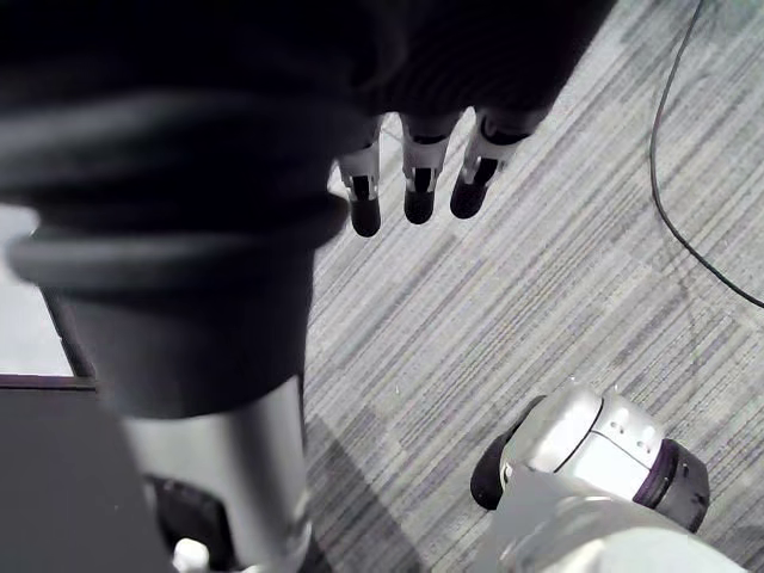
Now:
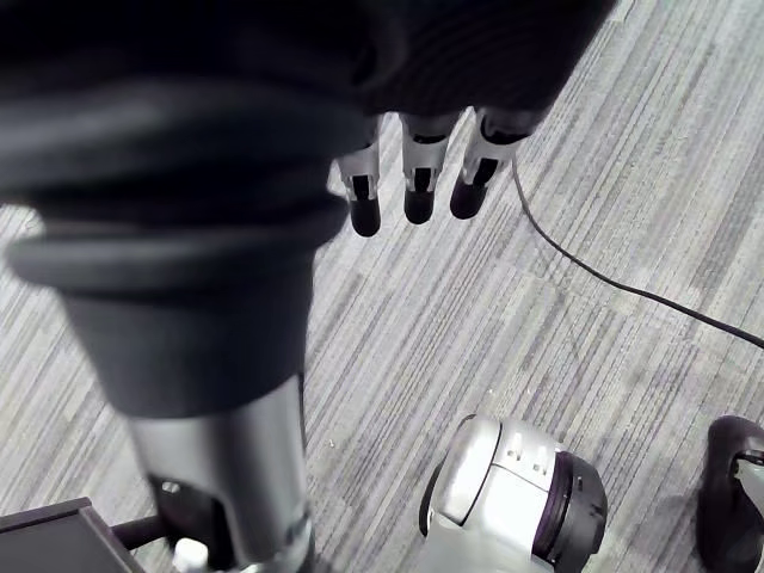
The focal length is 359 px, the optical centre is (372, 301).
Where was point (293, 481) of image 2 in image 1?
moved
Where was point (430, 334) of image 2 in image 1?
[518, 309]
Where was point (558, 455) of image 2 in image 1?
[663, 441]
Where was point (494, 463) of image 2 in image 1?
[594, 430]
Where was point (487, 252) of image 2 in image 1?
[601, 234]
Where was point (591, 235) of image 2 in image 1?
[731, 235]
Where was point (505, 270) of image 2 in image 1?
[618, 257]
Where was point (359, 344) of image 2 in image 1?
[442, 305]
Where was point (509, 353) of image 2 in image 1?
[602, 344]
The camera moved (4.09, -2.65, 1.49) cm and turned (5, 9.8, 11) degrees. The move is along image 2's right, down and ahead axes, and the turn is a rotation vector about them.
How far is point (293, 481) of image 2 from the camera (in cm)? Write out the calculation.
Same point in image 1: it moved, so can't triangulate
Depth: about 9.1 cm
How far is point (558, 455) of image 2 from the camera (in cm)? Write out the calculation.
Same point in image 1: (663, 441)
Lens distortion: small
With the camera's turn undone = (663, 441) rotated by (-5, -9.8, -11) degrees = (601, 411)
Shift in y = 411 - 455 = -44 px
Pixels from centre = 411 - 301 = 110 px
Depth = (focal length * move down - pixels from centre * move ahead) / shift = (359 * (-2.65) - 110 * 1.49) / (-44) = (-951.35 - 163.9) / (-44) = -1115.25 / (-44) = 25.3 cm
